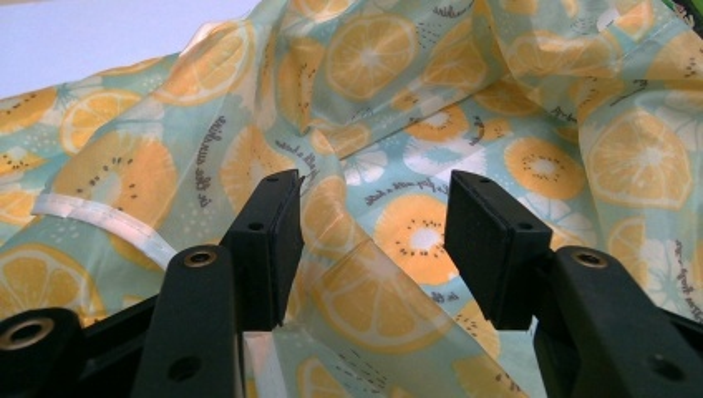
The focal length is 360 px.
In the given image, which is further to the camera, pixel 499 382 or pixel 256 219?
pixel 499 382

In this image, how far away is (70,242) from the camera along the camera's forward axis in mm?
110

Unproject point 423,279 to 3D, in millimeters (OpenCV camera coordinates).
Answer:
(33, 36, 161)

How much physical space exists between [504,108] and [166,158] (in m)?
0.21

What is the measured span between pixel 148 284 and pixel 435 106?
0.606 ft

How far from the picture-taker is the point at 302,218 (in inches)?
4.93

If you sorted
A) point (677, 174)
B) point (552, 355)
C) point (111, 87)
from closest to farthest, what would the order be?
point (552, 355) < point (677, 174) < point (111, 87)

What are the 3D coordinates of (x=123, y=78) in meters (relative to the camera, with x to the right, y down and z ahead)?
(-0.132, -0.070, 0.208)

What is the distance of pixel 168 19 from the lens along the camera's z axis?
0.906ft

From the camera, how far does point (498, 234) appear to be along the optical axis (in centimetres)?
8.1

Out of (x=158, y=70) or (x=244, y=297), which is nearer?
(x=244, y=297)

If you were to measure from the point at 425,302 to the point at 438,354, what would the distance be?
15mm

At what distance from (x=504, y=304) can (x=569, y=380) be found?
20 mm

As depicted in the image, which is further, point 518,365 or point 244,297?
point 518,365

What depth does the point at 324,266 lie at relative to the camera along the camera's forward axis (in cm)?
11.3

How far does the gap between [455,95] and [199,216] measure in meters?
0.18

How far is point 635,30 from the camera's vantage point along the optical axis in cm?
16.4

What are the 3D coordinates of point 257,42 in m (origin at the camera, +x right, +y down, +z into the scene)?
(-0.040, -0.067, 0.154)

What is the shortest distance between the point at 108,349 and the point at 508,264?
8.1 cm

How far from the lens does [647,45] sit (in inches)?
6.43

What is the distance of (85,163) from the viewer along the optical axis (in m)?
0.12

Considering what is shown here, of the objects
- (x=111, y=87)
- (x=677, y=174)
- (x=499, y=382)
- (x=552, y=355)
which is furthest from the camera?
(x=111, y=87)

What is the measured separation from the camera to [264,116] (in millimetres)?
171
